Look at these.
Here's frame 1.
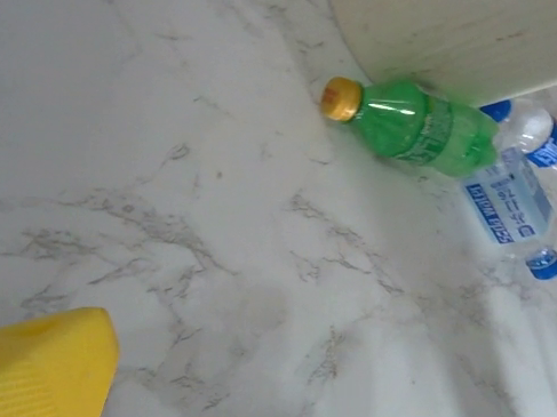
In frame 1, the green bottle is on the right.
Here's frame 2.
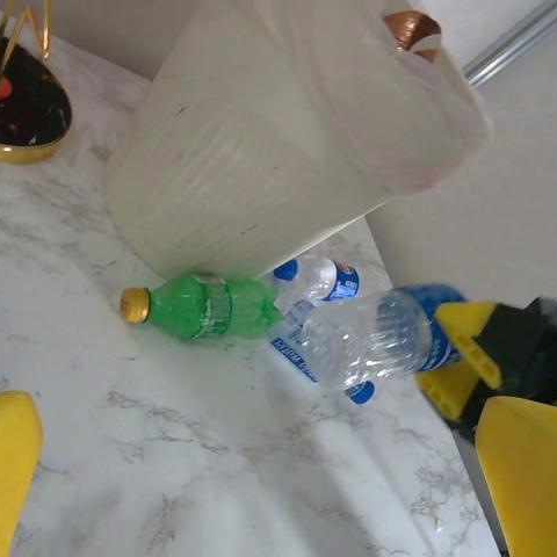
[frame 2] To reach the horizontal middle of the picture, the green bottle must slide right.
